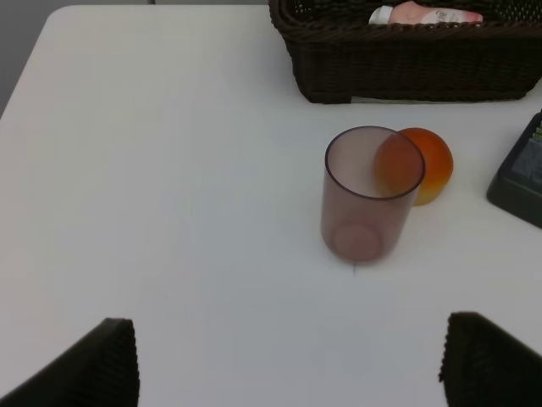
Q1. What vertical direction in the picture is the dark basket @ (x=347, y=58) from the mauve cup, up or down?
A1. up

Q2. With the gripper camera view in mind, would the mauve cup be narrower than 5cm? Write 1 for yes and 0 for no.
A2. 0

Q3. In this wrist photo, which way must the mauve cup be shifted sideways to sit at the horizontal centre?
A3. left

